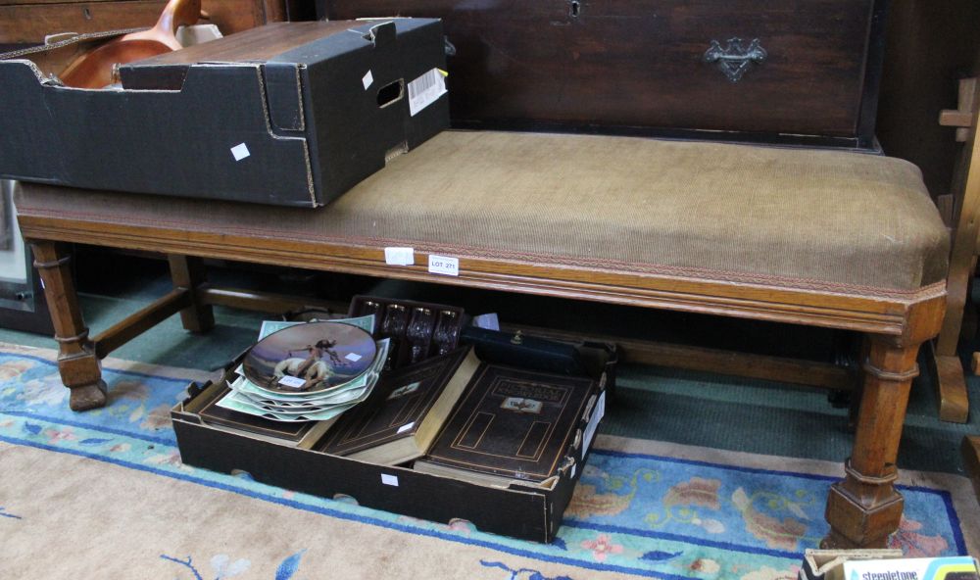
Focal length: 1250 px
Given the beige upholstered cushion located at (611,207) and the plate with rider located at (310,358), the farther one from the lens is the plate with rider.
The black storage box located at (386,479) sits 1.65m from the camera.
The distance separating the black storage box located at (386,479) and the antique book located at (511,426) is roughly 0.18m.
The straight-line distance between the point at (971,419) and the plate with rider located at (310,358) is 0.96m.
